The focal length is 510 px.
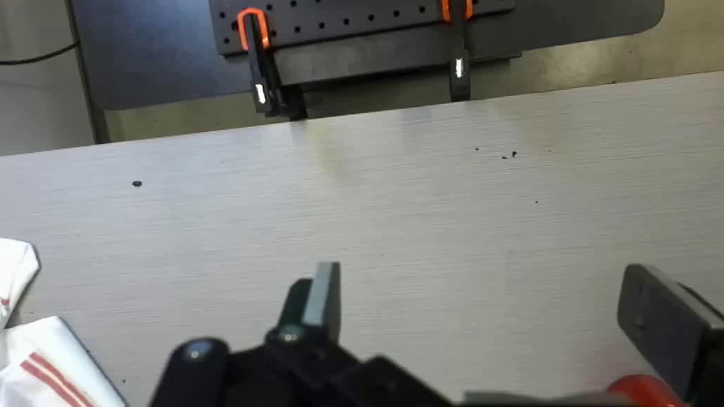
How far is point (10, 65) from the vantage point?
1205mm

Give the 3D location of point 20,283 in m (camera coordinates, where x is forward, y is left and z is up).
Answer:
(0.665, 0.432, -0.102)

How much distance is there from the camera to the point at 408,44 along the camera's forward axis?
531mm

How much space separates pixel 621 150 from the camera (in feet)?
1.789

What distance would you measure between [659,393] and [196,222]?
562mm

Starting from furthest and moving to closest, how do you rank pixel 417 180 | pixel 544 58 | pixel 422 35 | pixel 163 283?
pixel 544 58, pixel 163 283, pixel 417 180, pixel 422 35

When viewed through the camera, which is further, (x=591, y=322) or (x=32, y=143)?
(x=32, y=143)

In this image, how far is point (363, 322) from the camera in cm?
62.2

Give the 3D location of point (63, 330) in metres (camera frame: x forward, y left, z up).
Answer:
(0.667, 0.382, -0.164)

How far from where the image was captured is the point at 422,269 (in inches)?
23.62

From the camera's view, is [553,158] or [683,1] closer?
[553,158]

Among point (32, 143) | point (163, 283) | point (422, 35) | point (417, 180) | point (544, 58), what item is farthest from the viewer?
point (544, 58)

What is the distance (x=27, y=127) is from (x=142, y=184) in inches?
31.75

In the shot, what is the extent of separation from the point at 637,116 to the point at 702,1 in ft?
3.439

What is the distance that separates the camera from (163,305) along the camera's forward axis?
0.658m

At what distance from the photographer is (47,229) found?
0.666m

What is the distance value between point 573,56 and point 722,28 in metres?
0.372

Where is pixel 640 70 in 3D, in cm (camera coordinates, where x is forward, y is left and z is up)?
(134.1, -73.6, 35.2)

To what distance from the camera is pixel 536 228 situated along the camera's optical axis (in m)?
0.572

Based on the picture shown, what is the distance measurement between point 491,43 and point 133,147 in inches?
17.03

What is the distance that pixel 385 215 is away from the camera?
1.958ft

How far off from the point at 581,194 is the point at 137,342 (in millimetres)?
580

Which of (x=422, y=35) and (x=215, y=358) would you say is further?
(x=422, y=35)
